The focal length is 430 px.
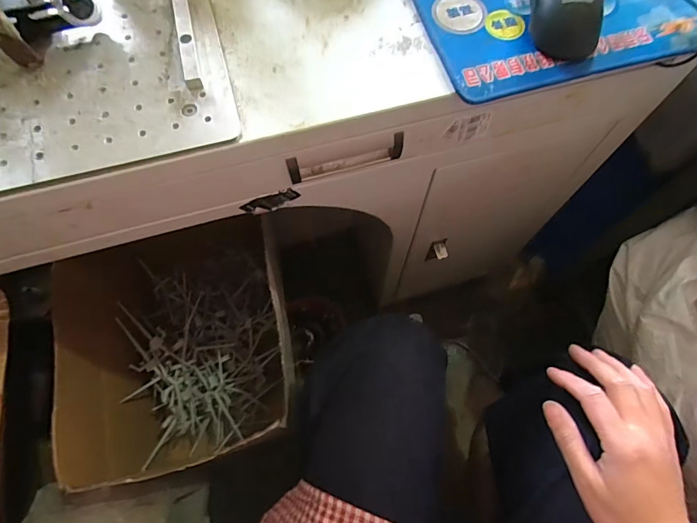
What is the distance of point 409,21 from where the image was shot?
0.385m

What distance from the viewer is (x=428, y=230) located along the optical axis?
0.640 metres

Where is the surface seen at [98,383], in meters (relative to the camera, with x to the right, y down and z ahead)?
(-0.368, 0.180, 0.656)

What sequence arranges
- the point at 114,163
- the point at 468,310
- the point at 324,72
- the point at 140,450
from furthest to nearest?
the point at 468,310 > the point at 140,450 > the point at 324,72 > the point at 114,163

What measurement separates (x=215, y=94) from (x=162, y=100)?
0.041m

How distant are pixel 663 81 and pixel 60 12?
561 millimetres

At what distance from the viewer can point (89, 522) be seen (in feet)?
2.016

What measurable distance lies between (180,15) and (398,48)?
0.611 ft

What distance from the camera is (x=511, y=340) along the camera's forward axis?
3.267 ft

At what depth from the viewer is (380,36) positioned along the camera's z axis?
0.382m

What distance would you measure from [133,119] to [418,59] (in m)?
0.238

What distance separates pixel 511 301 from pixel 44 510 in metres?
0.920

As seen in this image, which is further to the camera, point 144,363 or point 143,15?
point 144,363

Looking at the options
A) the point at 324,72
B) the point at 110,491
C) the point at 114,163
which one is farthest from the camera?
the point at 110,491

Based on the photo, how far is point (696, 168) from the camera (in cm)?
54.1

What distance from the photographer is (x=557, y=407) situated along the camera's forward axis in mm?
366

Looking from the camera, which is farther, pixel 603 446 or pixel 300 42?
pixel 300 42

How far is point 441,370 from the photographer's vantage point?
1.507 ft

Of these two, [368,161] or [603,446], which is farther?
[368,161]

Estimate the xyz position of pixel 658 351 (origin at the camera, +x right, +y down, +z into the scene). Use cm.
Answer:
(39.8, 11.4, 53.4)

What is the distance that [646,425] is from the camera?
337 mm

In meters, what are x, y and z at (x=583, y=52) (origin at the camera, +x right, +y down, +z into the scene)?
(0.202, -0.179, 0.360)

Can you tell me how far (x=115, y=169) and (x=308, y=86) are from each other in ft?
0.539
